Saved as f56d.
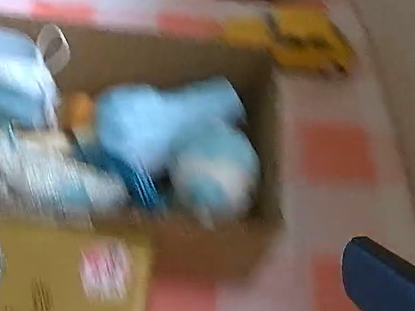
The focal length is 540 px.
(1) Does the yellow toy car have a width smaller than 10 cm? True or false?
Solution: true
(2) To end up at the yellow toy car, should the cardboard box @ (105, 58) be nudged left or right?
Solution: right
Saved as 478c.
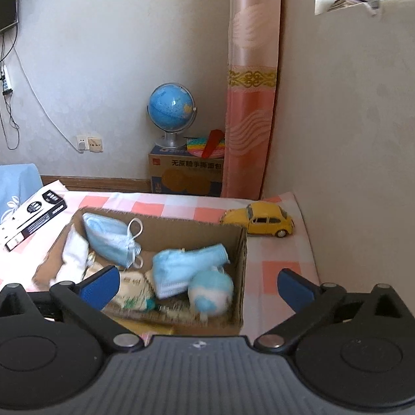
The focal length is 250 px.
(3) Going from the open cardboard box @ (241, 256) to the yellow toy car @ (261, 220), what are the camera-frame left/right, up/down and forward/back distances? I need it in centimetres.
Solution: right 4.5 cm / up 3.8 cm / forward 8.8 cm
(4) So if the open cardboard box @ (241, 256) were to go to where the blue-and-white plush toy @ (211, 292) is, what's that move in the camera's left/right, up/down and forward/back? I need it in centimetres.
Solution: left 3.6 cm / down 2.6 cm / back 5.0 cm
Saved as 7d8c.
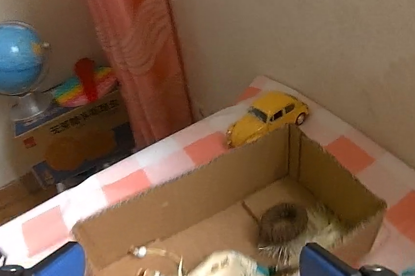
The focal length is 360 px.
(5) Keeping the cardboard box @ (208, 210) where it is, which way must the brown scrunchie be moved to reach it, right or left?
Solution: left
